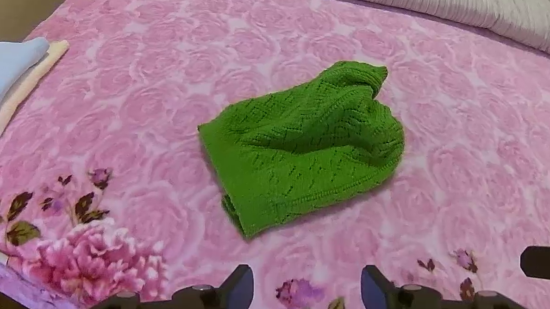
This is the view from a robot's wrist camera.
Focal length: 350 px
1. The green knit sweater: how wide? Answer in cm.
I'd put it at 28.6 cm.
2. Report the depth value at the green knit sweater. Answer in cm.
Estimated at 54.9 cm.
3. Compute the norm of the vector from the green knit sweater at (290, 153) to the pink rose-patterned bedspread at (95, 197). Answer in cm.
Close to 32.7 cm.
